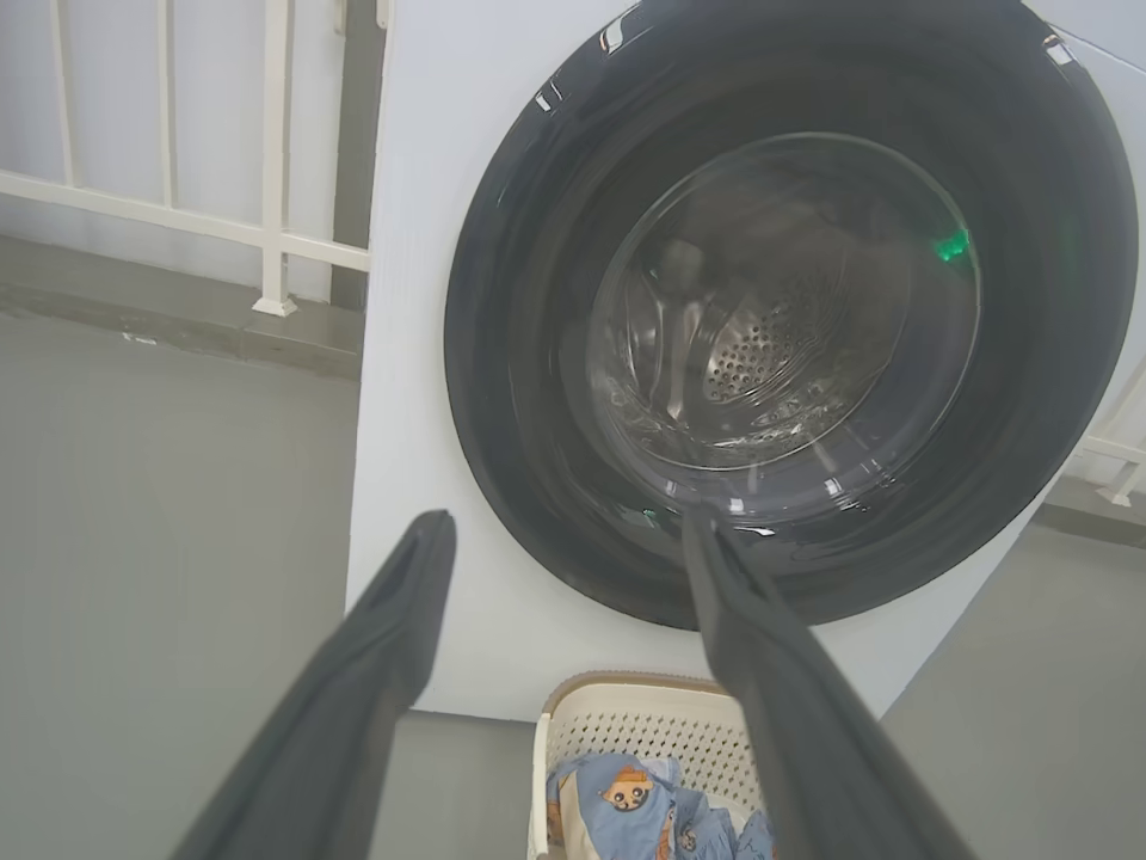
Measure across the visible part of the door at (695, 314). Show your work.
True size ≈ 46.8 cm
Edge pixels: (445, 314), (1128, 314)
Size in pixels = 1128 − 445 = 683 px
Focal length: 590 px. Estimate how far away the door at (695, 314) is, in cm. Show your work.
Depth = focal length × true size / size in pixels = 590 × 46.8 / 683 = 40.4 cm
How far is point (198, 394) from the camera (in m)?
1.06
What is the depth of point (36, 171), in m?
1.08
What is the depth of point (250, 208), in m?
1.18
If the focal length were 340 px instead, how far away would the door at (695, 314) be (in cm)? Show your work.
Depth = focal length × true size / size in pixels = 340 × 46.8 / 683 = 23.3 cm
